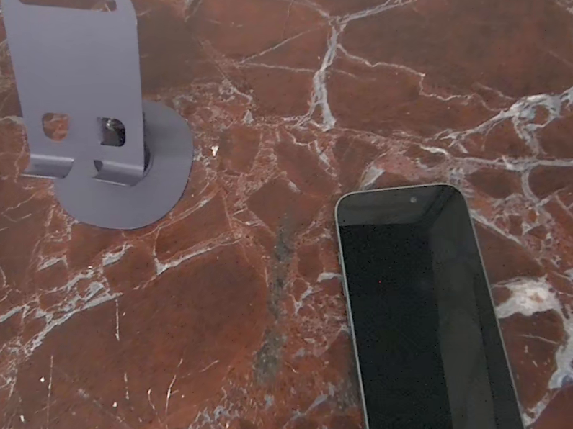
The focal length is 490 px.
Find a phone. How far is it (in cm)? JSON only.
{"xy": [440, 402], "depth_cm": 22.9}
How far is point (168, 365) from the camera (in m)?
0.249
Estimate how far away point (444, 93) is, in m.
0.302
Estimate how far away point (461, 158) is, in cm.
28.5
